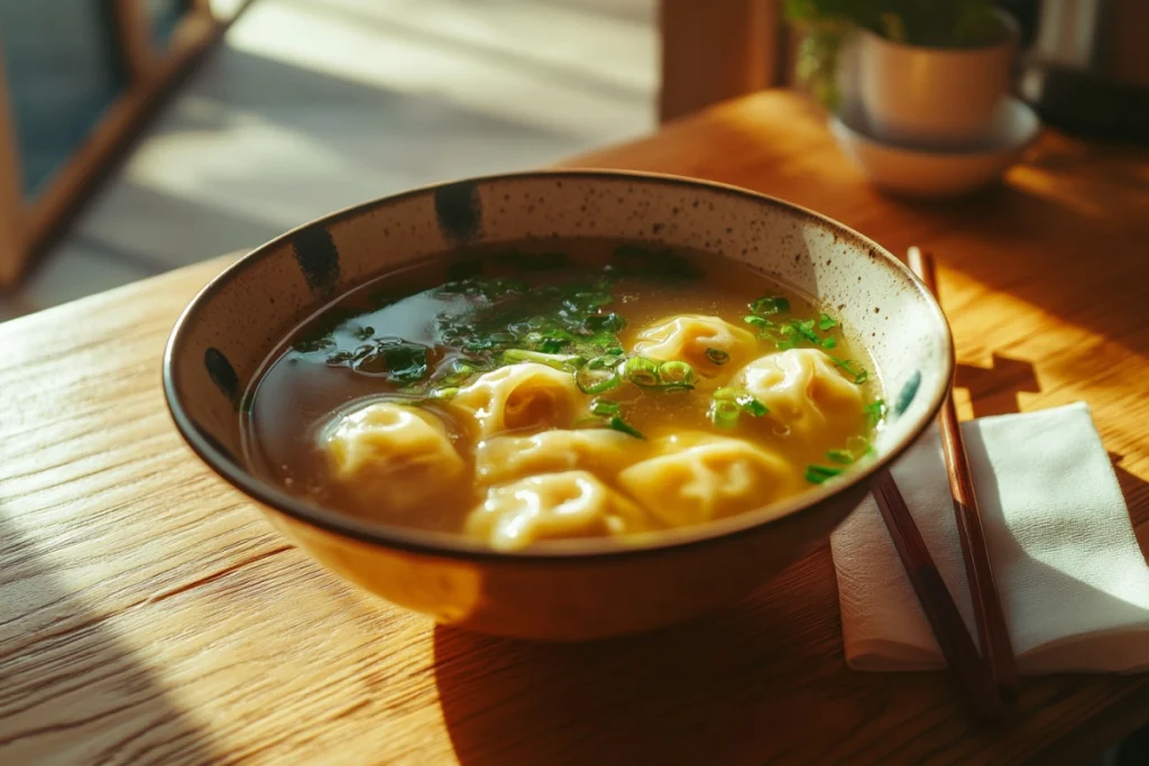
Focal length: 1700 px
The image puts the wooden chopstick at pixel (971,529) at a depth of 0.48 m.
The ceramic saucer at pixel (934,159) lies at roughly 0.70 m from the camera.
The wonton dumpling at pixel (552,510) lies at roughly 0.44 m from the camera.
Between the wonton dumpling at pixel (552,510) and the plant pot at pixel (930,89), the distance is 0.36 m.
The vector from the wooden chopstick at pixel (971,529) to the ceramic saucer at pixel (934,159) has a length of 0.26 m.
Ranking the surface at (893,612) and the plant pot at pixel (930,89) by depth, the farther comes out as the plant pot at pixel (930,89).
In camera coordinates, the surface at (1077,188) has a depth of 0.75 m.
